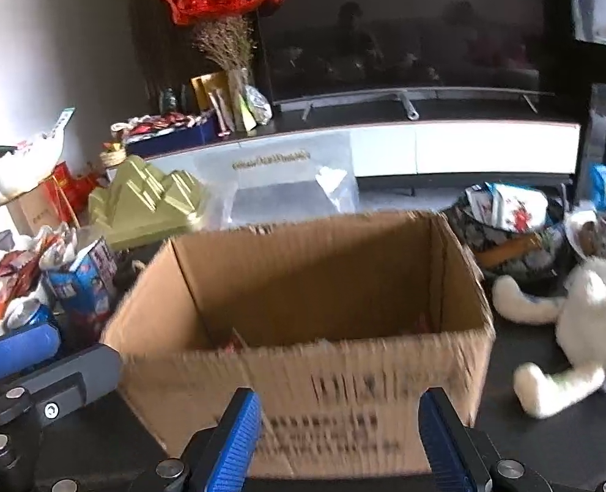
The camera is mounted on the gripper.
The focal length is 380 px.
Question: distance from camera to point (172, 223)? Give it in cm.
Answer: 48.0 cm

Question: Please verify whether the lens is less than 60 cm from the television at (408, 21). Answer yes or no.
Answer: no

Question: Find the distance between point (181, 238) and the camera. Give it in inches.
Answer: 12.7 in

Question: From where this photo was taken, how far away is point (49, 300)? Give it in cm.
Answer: 39.8 cm

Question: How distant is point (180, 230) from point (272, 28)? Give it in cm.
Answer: 126.2 cm

